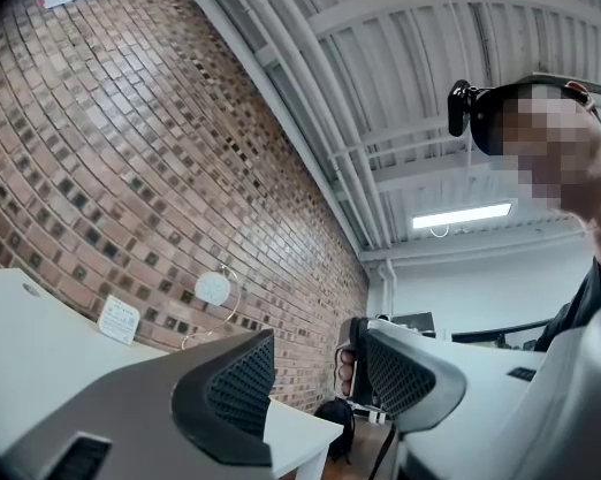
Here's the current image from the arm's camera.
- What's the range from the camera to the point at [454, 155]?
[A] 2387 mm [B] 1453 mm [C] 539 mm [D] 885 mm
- [B]
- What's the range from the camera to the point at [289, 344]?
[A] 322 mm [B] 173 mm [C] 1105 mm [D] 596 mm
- [C]
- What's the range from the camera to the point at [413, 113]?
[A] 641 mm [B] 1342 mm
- [B]
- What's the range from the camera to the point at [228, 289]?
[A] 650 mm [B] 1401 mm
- [A]
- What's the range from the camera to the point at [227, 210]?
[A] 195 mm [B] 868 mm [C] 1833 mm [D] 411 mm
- [B]
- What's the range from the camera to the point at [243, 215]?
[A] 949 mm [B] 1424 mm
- [A]
